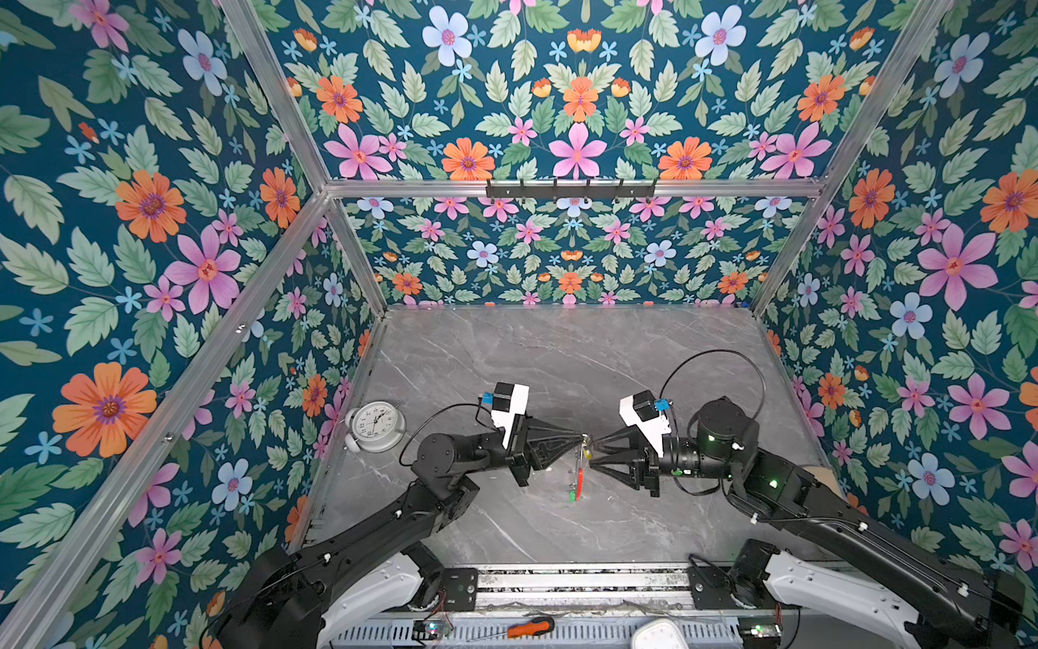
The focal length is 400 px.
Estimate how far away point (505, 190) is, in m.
0.93
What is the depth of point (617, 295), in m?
1.24
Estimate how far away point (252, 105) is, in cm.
74.8
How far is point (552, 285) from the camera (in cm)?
121.2
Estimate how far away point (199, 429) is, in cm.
64.7
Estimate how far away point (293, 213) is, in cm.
86.9
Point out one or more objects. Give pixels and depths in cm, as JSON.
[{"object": "white alarm clock", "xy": [372, 426], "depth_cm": 92.7}, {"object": "aluminium front rail", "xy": [636, 590], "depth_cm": 76.3}]
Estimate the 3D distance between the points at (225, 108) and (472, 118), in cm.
43.3
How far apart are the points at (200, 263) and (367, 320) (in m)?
0.58
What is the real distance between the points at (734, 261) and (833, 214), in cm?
25.4
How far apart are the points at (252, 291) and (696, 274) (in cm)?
108.9
